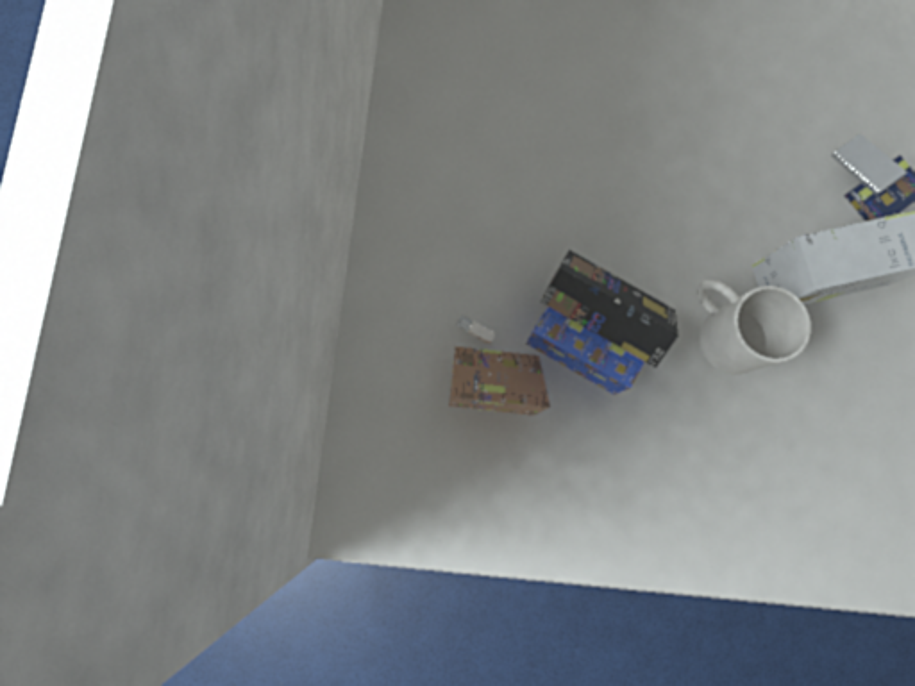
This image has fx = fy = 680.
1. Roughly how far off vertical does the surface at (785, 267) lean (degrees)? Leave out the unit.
0
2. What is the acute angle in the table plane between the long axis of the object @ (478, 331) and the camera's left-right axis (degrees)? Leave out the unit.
29
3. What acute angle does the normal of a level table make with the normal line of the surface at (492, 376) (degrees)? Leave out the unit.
56
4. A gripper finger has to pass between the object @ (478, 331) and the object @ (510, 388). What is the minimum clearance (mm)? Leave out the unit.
7
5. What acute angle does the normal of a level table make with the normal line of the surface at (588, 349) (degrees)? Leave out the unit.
1
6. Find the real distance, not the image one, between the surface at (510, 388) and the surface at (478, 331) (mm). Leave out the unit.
101
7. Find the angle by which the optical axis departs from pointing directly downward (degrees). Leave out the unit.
11
